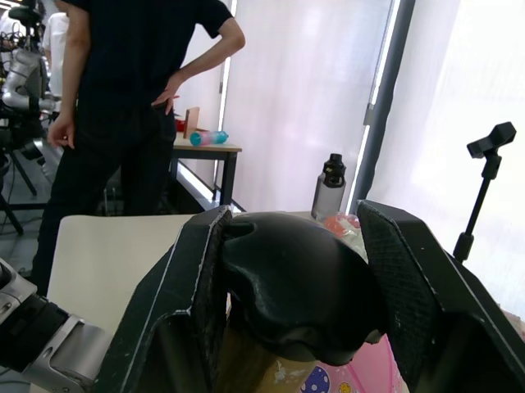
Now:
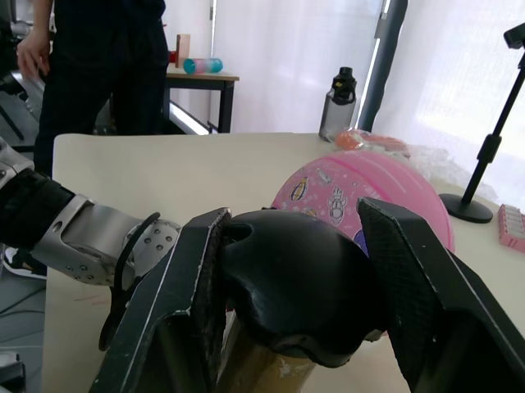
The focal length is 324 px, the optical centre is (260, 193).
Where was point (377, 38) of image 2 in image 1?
[367, 125]
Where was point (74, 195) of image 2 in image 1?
[67, 317]
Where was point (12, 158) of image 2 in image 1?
[16, 286]
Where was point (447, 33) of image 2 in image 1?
[428, 127]
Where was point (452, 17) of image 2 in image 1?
[431, 113]
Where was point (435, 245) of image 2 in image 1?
on the gripper
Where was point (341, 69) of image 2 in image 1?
[331, 155]
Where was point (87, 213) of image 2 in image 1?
[77, 333]
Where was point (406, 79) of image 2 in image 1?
[394, 163]
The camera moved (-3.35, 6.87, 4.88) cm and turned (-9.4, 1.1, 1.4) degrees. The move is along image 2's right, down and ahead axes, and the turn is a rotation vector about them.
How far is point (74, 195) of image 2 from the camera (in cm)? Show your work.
In image 1: (67, 317)
Lens distortion: small
Without the rotation = (67, 317) rotated by (9.4, -1.1, -1.4) degrees = (70, 265)
Parallax in y = 265 - 195 = 70 px
Pixels from centre = 265 - 193 = 72 px
Depth = (focal length * move down - pixels from centre * move ahead) / parallax = (324 * 6.87 - 72 * 4.88) / 70 = (2225.88 - 351.36) / 70 = 1874.52 / 70 = 26.8 cm
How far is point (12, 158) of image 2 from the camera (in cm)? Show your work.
In image 1: (16, 286)
Lens distortion: small
Without the rotation = (16, 286) rotated by (9.4, -1.1, -1.4) degrees = (16, 237)
Parallax in y = 237 - 158 = 79 px
Pixels from centre = 237 - 193 = 44 px
Depth = (focal length * move down - pixels from centre * move ahead) / parallax = (324 * 6.87 - 44 * 4.88) / 79 = (2225.88 - 214.72) / 79 = 2011.16 / 79 = 25.5 cm
